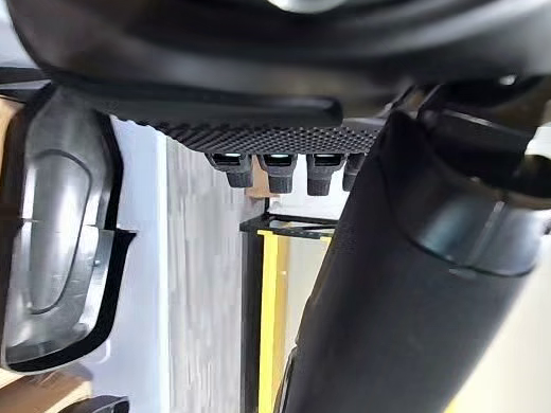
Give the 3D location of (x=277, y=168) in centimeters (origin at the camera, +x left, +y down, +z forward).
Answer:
(-0.1, -1.7, 14.9)

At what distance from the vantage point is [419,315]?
0.225 ft

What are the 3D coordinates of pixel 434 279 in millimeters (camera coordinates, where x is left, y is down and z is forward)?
(-33, 15, 64)

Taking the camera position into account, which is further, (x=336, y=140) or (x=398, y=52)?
(x=336, y=140)

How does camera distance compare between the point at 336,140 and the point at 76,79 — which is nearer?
the point at 76,79

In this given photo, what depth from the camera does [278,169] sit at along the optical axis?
150 millimetres

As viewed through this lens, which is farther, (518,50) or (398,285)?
(398,285)

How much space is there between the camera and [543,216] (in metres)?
0.052

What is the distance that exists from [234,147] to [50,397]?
0.425 metres

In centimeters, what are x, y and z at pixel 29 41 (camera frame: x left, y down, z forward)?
(4.0, -2.7, 5.7)

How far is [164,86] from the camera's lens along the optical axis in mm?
60

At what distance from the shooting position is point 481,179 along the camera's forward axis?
55 millimetres

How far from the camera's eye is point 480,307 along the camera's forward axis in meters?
0.064

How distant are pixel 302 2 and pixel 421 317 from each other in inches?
2.57

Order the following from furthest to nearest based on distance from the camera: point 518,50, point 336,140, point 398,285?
point 336,140, point 398,285, point 518,50

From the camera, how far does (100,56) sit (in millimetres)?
57

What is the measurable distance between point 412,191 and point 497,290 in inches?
1.12

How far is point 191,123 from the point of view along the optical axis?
0.079 metres

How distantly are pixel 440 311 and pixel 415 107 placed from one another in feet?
0.143

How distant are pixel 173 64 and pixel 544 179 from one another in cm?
6.8

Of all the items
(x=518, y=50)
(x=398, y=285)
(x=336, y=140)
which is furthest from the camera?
(x=336, y=140)

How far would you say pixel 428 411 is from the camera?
0.079 metres
